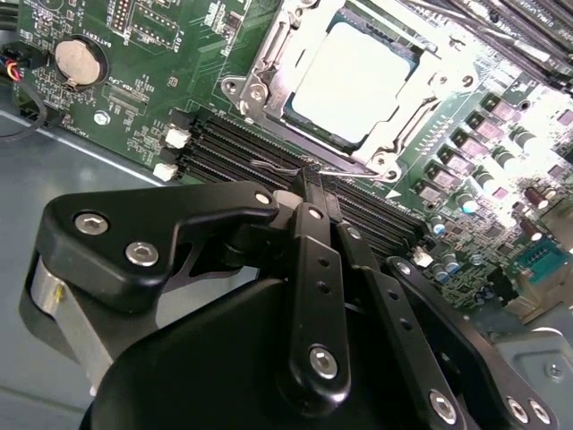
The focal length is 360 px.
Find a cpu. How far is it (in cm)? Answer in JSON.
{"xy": [353, 80], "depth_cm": 15.6}
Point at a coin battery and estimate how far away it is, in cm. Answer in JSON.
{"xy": [80, 59], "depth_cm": 15.9}
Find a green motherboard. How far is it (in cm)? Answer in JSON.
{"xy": [161, 37], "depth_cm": 15.8}
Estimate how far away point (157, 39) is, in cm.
15.8
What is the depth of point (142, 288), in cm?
6.8
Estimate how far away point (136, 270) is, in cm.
6.8
